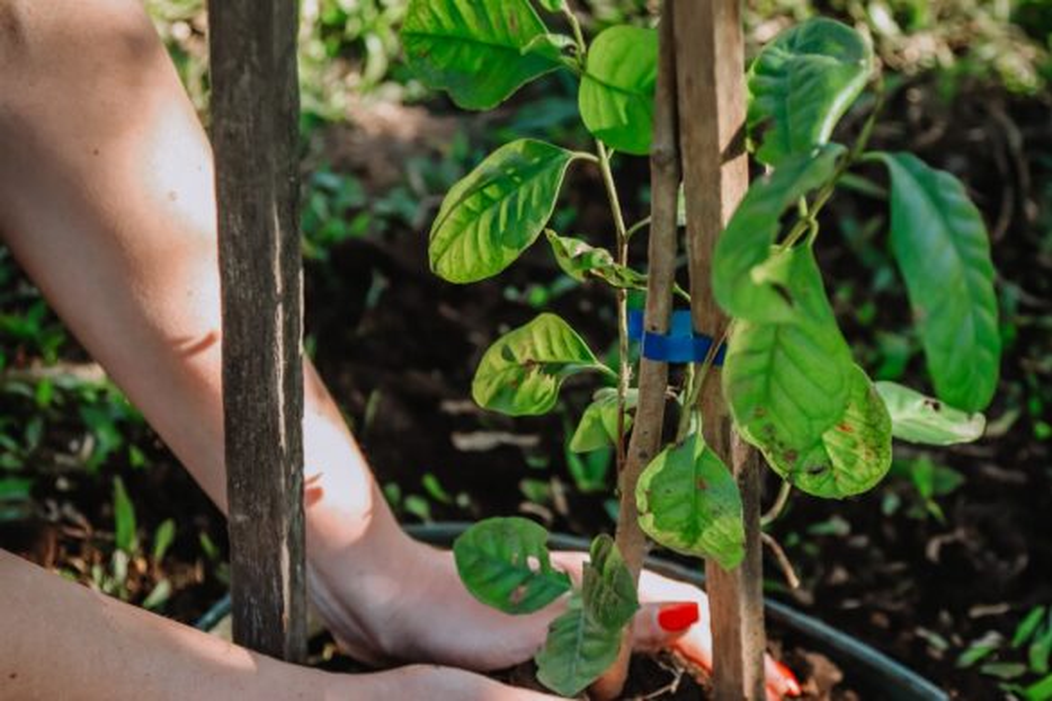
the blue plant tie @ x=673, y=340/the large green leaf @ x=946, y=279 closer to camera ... the large green leaf
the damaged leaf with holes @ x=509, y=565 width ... 5 centimetres
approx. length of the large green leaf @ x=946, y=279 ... 10 centimetres
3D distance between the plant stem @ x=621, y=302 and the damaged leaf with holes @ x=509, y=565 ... 14 centimetres
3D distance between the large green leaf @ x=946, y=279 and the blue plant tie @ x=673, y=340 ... 17 centimetres
